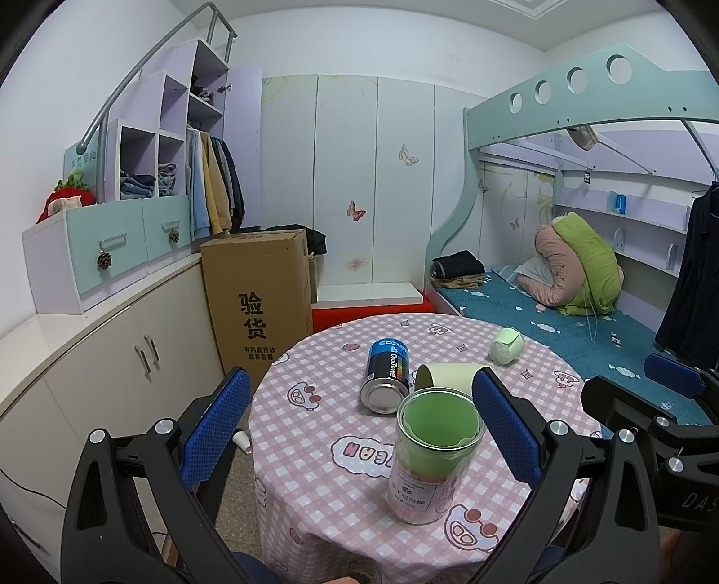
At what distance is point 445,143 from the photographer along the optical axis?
5.400 feet

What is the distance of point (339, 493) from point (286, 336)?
1.030 m

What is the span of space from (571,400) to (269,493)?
46.0 centimetres

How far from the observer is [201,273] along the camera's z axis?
1103mm

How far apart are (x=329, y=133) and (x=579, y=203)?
190.5 cm

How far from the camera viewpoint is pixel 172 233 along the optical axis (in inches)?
37.87

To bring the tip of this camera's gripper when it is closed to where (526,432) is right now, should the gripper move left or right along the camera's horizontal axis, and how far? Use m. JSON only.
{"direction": "right", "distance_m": 0.050}

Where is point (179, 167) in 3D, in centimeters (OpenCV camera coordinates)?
(-85.7, -59.7, 102.2)

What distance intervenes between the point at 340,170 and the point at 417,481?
5.801 feet

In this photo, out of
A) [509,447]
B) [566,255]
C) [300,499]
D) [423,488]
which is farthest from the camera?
[566,255]

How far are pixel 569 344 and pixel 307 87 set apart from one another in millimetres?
2104

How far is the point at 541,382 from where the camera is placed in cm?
39.0

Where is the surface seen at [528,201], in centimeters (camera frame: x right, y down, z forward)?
(133.1, -72.0, 180.7)

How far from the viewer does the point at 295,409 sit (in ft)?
1.215

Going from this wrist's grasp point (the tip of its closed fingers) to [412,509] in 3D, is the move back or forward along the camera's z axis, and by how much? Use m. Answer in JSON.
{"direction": "forward", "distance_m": 0.057}

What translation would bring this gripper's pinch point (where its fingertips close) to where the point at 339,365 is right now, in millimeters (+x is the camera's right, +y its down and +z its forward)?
(-33, 94, 348)

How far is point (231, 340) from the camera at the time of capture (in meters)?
1.209

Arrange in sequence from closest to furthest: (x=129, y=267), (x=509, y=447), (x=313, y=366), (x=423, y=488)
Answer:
1. (x=509, y=447)
2. (x=423, y=488)
3. (x=313, y=366)
4. (x=129, y=267)

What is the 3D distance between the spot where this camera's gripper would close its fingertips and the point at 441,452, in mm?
94

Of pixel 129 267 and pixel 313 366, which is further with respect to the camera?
pixel 129 267

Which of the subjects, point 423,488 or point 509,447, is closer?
point 509,447

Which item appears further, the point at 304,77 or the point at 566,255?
the point at 304,77

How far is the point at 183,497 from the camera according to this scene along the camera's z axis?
0.043 metres

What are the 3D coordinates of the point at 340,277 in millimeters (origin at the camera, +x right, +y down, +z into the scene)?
(-124, -101, 1907)

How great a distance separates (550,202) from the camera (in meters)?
1.820

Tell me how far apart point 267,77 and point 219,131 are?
50.0 centimetres

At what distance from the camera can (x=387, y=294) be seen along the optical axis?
172.0cm
